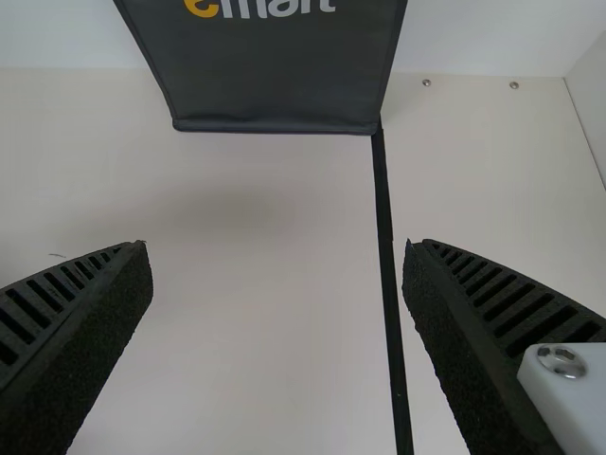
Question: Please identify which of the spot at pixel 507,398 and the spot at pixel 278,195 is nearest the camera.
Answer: The spot at pixel 507,398

